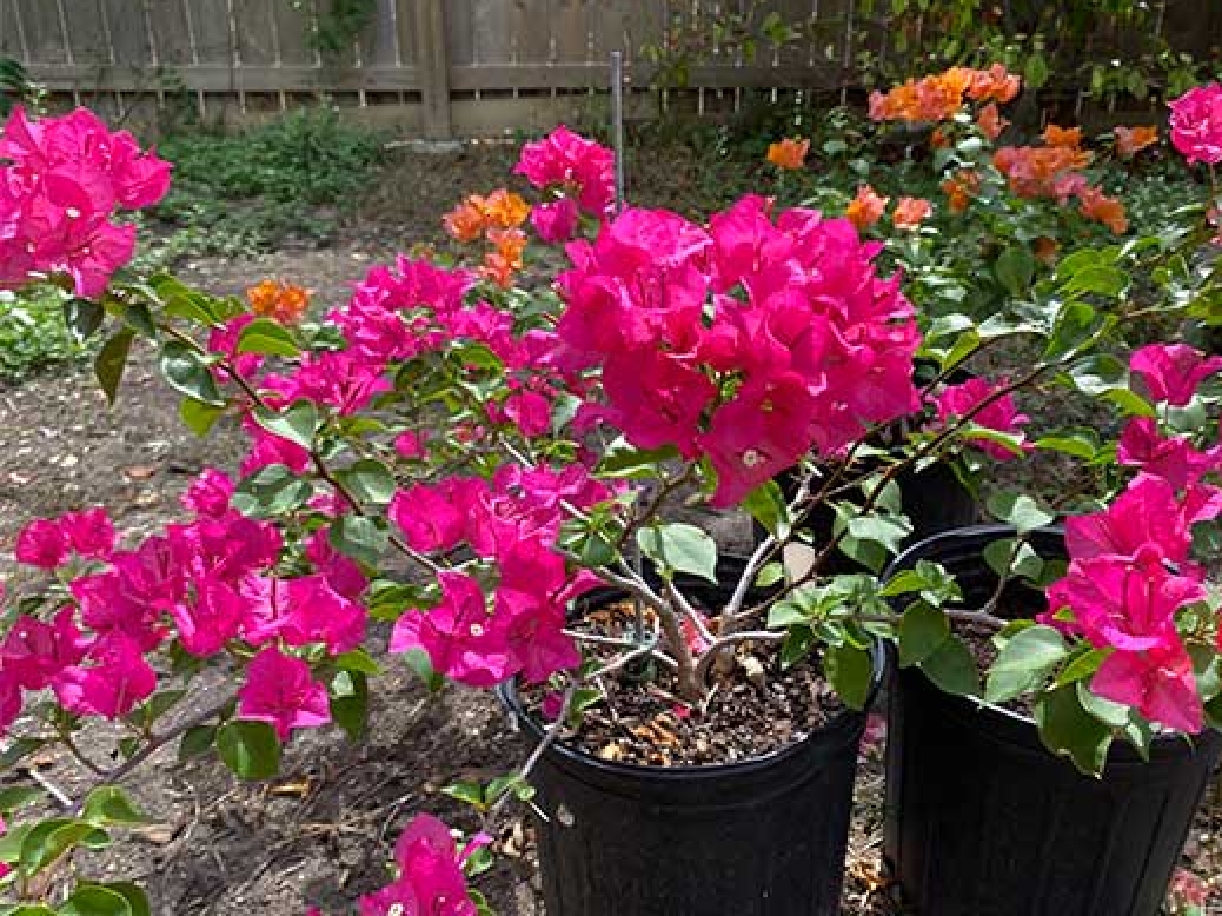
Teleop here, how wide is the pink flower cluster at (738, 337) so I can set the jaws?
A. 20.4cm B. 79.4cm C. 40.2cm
A. 20.4cm
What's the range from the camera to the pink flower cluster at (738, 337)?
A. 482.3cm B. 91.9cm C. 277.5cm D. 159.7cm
B. 91.9cm
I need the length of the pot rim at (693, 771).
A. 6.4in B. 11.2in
B. 11.2in
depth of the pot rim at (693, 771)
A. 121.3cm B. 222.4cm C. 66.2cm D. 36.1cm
A. 121.3cm
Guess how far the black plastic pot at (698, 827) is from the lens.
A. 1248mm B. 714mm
A. 1248mm
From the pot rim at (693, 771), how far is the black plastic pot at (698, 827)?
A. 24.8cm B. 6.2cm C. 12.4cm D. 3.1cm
B. 6.2cm
